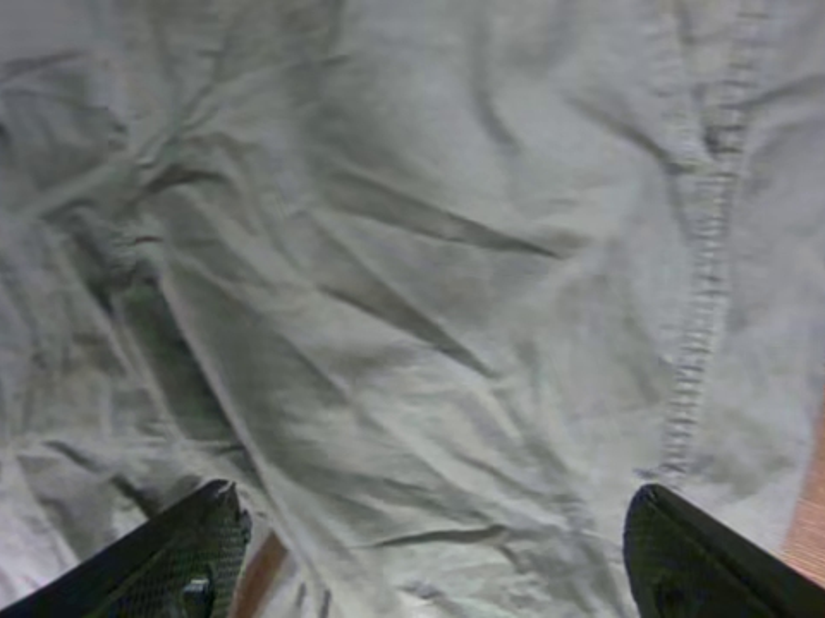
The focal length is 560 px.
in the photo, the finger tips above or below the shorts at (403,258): Below.
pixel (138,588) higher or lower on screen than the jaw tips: Lower.
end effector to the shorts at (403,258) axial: 17.3 centimetres.
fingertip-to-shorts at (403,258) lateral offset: Left: 1.5 centimetres.
